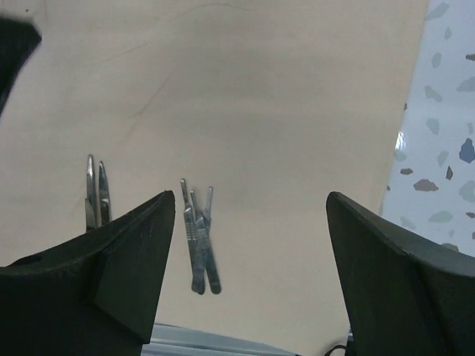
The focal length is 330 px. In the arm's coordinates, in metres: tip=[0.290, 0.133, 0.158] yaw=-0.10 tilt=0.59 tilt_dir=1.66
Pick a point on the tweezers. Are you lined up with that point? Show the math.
Tweezers: at (98, 196)
Spot straight below the gripper: (273, 130)
Error right in the picture: about -0.176 m
Error up in the picture: about -0.073 m
Picture right, in the arm's axes = (cos(yaw), sin(yaw)) = (cos(-0.10), sin(-0.10)) = (0.995, -0.100)
Picture up, in the arm's axes = (-sin(yaw), cos(yaw)) = (0.100, 0.995)
Move = error right * picture right + error up * picture up = -0.176 * (0.995, -0.100) + (-0.073) * (0.100, 0.995) = (-0.182, -0.055) m
Goal = tip + move = (0.290, 0.133) + (-0.182, -0.055) = (0.108, 0.078) m
Distance to move = sqrt((-0.182)^2 + (-0.055)^2) = 0.190 m
Lined up (within 0.02 m)? 0.190 >= 0.02, so no
